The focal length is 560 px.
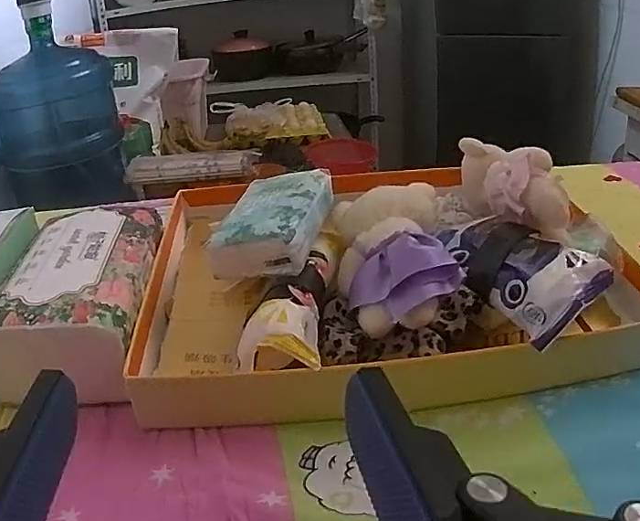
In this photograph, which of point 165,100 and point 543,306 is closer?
point 543,306

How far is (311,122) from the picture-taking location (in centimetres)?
158.9

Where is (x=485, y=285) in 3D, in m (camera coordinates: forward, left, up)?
(0.290, -0.088, -0.014)

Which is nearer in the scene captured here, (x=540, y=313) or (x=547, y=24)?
(x=540, y=313)

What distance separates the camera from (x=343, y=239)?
32.5cm

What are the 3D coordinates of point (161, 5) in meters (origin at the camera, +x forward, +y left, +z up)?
(1.832, 0.553, 0.930)

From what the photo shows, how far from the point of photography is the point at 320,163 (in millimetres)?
1326

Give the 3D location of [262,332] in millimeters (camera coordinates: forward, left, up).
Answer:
(261, 27, -34)

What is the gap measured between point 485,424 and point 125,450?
175mm

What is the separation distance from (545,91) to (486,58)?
11.62 inches

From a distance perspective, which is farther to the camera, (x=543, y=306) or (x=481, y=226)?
(x=481, y=226)

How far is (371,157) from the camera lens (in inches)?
52.19

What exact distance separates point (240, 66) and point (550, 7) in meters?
1.21

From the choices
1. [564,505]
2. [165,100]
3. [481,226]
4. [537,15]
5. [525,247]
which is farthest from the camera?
[537,15]

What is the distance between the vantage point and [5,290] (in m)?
0.27

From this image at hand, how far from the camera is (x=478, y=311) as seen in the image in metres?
0.29

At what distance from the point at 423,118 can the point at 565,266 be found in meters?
1.97

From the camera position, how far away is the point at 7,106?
3.067 feet

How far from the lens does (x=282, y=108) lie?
62.93 inches

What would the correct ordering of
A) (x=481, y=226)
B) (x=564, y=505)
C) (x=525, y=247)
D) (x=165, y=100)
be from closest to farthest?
(x=564, y=505)
(x=525, y=247)
(x=481, y=226)
(x=165, y=100)

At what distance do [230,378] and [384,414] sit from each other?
0.16 m

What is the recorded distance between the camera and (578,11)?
6.572ft

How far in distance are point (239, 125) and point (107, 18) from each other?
0.78 m
